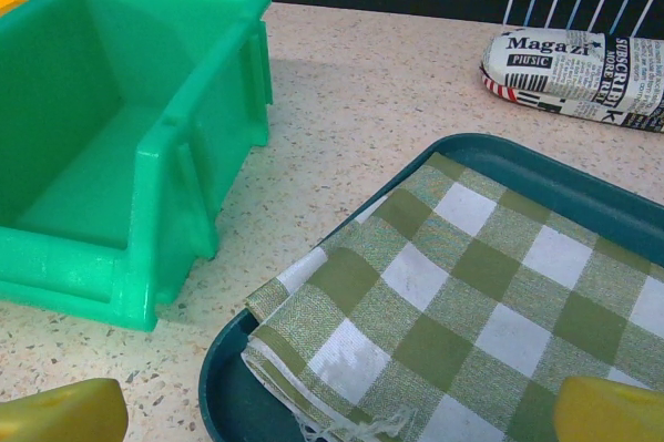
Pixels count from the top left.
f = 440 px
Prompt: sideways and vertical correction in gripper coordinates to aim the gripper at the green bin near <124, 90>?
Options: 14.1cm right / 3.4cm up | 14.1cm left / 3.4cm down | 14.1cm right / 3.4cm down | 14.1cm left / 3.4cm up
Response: 14.1cm left / 3.4cm up

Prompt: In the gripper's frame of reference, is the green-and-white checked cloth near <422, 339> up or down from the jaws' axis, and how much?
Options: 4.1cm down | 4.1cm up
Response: 4.1cm down

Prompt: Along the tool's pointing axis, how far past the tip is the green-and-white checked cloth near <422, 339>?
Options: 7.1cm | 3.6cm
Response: 7.1cm

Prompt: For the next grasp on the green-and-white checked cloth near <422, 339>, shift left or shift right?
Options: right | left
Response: right

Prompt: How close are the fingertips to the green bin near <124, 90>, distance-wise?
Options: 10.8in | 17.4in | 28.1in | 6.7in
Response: 10.8in

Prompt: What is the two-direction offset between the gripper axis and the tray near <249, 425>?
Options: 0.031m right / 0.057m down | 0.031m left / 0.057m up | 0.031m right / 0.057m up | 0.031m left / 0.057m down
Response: 0.031m left / 0.057m down

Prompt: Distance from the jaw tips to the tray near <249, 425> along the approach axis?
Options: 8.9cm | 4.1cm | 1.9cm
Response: 4.1cm

